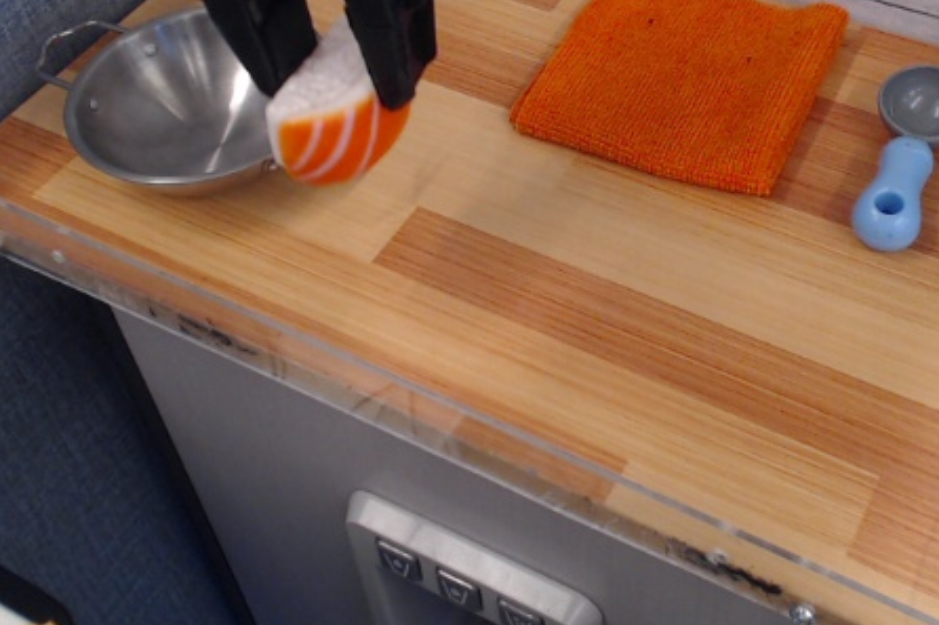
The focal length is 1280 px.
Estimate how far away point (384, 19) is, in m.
0.356
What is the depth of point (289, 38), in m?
0.392
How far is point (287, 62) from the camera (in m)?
0.392
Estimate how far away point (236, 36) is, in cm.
37.5
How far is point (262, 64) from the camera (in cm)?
38.2
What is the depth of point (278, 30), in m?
0.386
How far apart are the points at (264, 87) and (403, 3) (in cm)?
6.2
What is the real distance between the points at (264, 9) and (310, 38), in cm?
2.9
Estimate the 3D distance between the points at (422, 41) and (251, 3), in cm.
5.1
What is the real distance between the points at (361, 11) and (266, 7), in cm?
3.9
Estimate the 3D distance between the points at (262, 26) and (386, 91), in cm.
4.1
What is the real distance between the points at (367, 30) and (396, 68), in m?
0.015
